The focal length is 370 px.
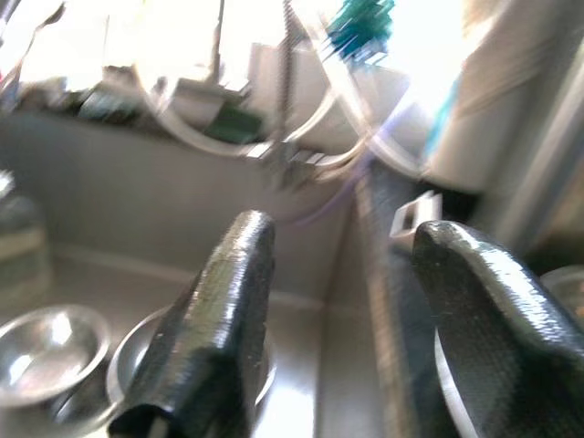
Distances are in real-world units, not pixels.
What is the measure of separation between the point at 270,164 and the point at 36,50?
38.7 cm

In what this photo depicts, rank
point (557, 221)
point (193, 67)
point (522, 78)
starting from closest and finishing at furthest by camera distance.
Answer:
point (557, 221)
point (522, 78)
point (193, 67)

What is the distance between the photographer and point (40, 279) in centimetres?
50.0

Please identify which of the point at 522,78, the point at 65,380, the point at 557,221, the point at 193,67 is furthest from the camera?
the point at 193,67

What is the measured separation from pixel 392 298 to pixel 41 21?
0.539 m

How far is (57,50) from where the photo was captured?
49.2 cm

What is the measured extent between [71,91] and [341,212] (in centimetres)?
39.4

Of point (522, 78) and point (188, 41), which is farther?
point (188, 41)

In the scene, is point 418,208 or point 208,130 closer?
point 418,208

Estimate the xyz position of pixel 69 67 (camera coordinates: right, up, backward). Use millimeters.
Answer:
(-312, 204, -502)

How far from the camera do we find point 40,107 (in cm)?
48.7

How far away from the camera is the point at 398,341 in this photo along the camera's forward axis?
0.222 meters

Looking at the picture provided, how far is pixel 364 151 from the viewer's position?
1.243 feet

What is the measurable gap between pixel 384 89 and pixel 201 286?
17.41 inches

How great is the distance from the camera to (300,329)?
518 millimetres

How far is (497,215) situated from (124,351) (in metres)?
0.424

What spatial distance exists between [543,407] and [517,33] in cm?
33.9

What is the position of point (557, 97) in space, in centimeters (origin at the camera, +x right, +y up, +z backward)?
(18.9, 8.4, -26.2)

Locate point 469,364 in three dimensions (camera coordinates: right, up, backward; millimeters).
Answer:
(34, -29, -70)

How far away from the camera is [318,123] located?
48.1cm

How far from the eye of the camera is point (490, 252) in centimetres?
7.1

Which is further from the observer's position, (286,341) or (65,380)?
(286,341)

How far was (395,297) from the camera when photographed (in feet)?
0.852
